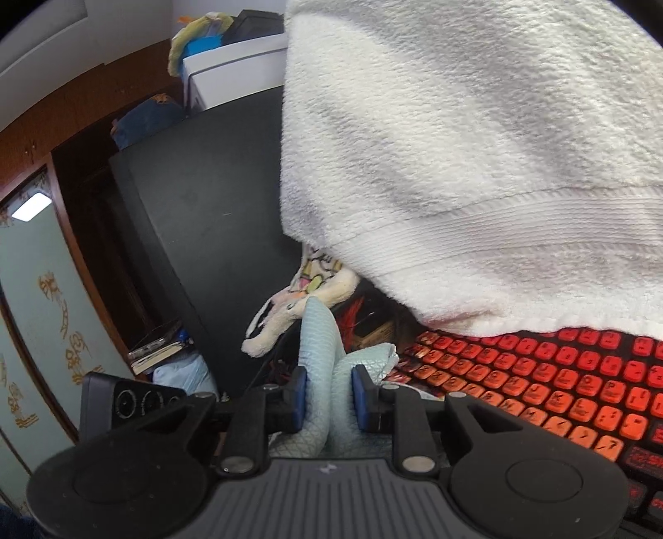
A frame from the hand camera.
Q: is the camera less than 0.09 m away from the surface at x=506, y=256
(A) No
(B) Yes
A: (A) No
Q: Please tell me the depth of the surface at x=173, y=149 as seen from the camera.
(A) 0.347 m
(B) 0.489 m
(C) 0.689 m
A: (A) 0.347 m
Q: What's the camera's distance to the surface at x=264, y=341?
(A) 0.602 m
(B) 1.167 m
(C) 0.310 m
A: (C) 0.310 m
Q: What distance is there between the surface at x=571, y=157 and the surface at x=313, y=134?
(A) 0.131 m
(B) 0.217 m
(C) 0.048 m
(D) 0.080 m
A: (B) 0.217 m
